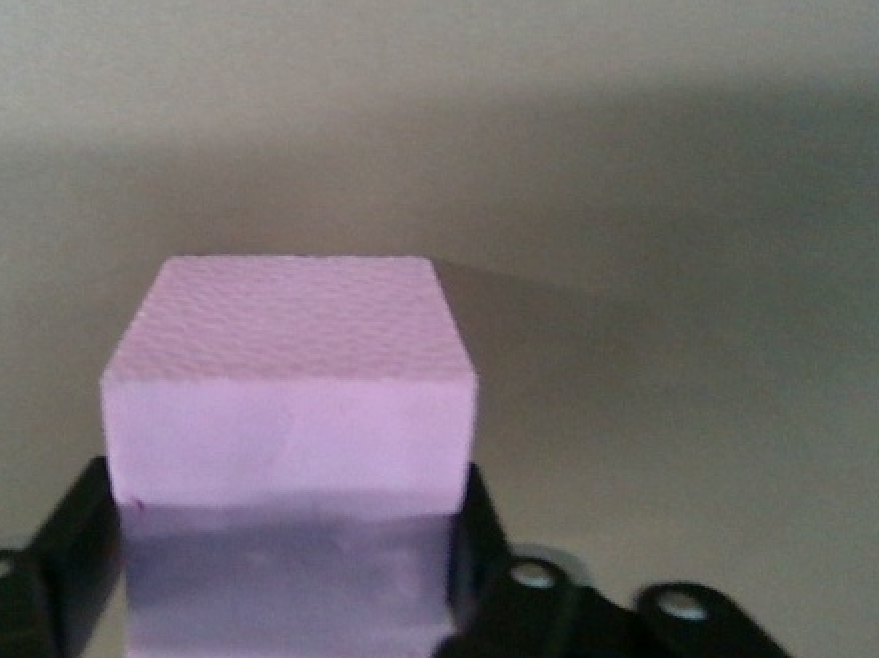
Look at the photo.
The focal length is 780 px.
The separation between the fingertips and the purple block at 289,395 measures 58 mm.
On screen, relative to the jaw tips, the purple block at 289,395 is higher.
